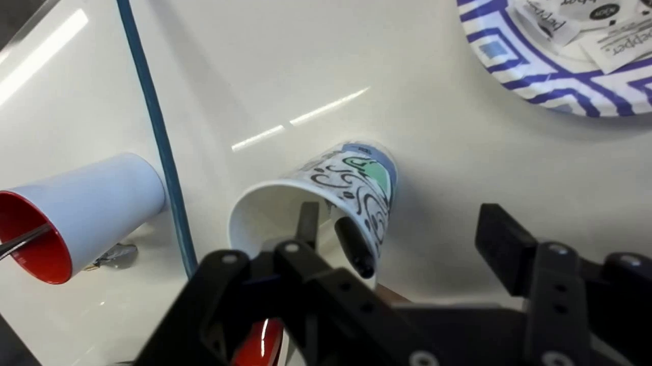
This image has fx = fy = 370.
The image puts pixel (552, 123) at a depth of 9.1 inches.
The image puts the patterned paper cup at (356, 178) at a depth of 8.1 inches.
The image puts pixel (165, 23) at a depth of 11.9 inches.
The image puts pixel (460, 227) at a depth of 11.1 inches.
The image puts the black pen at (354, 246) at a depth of 6.9 inches.
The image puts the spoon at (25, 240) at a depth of 13.0 inches.
